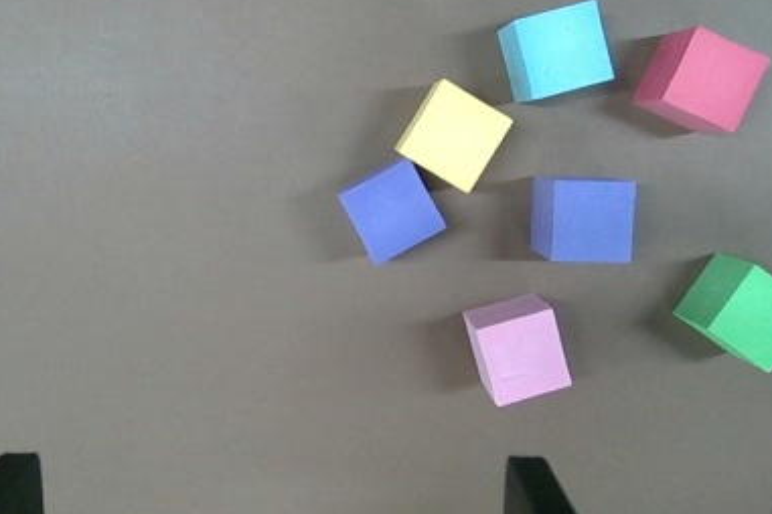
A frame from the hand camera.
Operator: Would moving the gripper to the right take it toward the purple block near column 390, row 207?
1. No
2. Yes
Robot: 2
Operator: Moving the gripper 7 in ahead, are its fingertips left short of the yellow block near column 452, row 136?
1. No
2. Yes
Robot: 2
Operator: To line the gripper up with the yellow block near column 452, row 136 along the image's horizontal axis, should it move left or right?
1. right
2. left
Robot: 1
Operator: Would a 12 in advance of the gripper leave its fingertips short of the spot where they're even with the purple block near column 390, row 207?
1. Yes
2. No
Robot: 1
